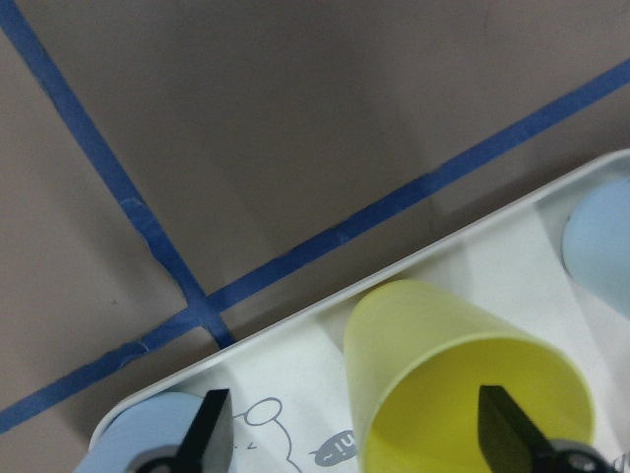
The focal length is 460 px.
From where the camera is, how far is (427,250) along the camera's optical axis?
20.6 centimetres

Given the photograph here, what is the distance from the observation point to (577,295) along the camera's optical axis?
224 millimetres

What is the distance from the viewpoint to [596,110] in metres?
0.21

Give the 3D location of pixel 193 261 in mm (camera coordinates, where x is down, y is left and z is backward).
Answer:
(10, 55, -204)

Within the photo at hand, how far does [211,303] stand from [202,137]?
74mm

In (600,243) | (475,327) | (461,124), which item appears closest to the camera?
(475,327)

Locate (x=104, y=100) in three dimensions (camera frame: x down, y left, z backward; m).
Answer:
(-0.056, 0.087, -0.186)

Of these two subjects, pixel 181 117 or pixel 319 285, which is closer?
pixel 181 117

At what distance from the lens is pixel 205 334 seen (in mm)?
212

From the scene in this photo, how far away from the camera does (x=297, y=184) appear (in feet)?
0.66

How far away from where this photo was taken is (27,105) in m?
0.18

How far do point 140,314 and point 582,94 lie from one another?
22.5 cm

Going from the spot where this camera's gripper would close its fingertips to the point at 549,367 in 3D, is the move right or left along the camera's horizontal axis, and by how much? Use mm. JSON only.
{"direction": "right", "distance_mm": 64}

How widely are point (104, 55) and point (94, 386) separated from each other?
0.14 m

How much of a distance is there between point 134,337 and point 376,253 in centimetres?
11.7

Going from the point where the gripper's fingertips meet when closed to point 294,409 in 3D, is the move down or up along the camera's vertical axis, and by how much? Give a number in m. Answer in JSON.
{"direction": "down", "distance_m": 0.025}

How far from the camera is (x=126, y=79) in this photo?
18.5 centimetres

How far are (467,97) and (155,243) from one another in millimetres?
153

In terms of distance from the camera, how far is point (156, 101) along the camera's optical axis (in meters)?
0.19

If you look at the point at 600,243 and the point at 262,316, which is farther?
the point at 262,316

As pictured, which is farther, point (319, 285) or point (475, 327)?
point (319, 285)

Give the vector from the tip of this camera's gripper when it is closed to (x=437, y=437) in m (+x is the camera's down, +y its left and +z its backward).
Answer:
(0.024, -0.037, -0.027)

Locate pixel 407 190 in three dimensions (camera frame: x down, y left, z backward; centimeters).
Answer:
(-2.2, -4.1, -20.9)

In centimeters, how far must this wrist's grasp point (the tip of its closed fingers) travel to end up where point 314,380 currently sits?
6.2

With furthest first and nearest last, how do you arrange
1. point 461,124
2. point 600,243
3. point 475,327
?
point 461,124 → point 600,243 → point 475,327

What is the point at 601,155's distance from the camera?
21.6 cm

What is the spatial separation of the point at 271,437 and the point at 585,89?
22.1 cm
